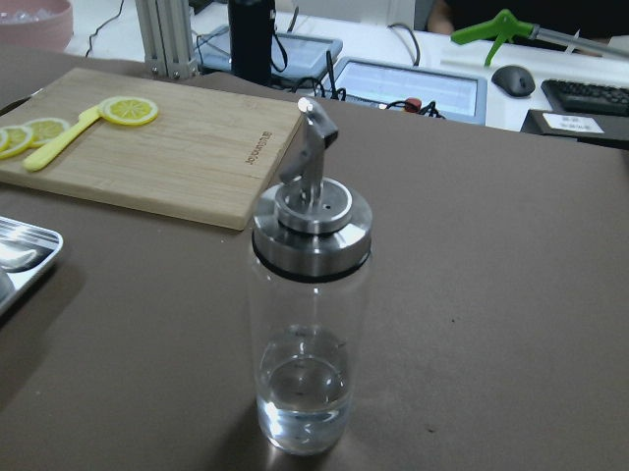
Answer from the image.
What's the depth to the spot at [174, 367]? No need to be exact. ~32cm
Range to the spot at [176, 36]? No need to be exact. ~61cm
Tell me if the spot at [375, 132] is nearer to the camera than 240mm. nope
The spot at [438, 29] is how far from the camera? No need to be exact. ~138cm
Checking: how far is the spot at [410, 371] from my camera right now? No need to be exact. ~33cm
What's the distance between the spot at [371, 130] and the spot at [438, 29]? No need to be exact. ~98cm
